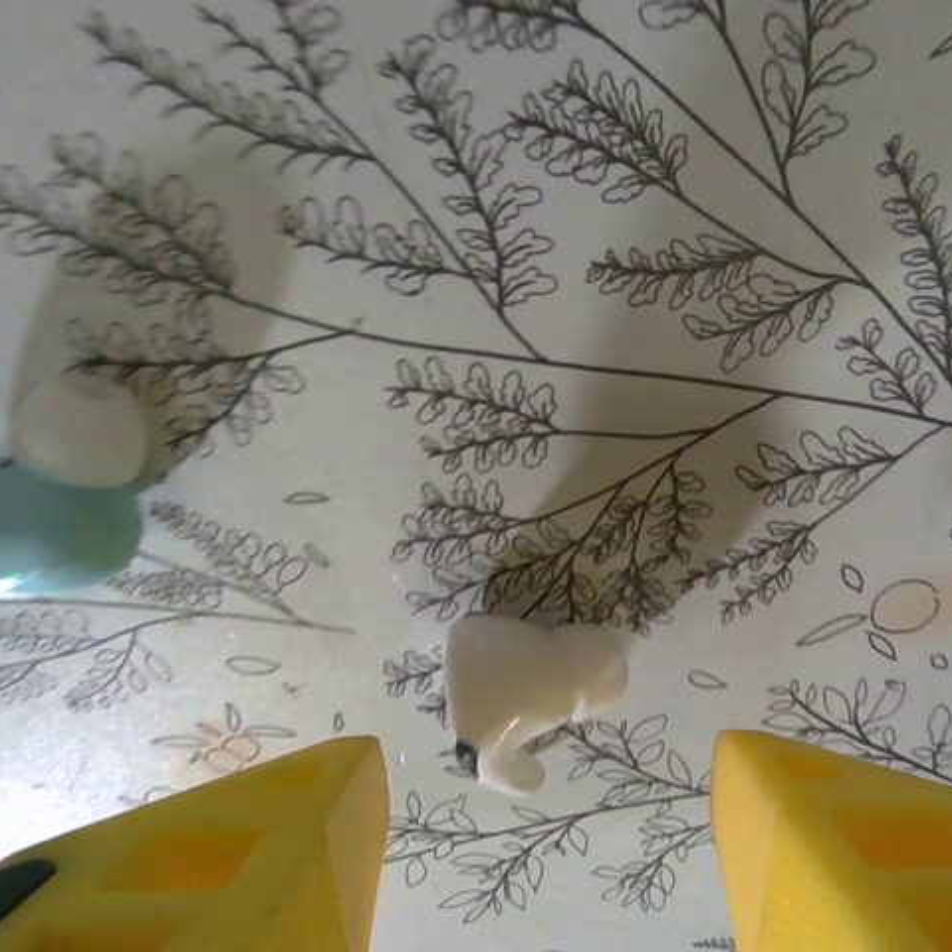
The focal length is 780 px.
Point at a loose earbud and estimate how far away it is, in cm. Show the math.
Position in the image: (526, 695)
Edge pixels: (447, 705), (611, 705)
Size in the image = 611 - 447 = 164 px
True size ≈ 2.0 cm
Distance = focal length · true size / size in the image = 780 · 2.0 / 164 = 9.5 cm
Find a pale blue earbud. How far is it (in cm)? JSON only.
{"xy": [24, 522], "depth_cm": 7.6}
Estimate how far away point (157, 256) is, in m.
0.078
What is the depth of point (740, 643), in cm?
10.4
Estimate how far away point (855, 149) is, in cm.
7.6
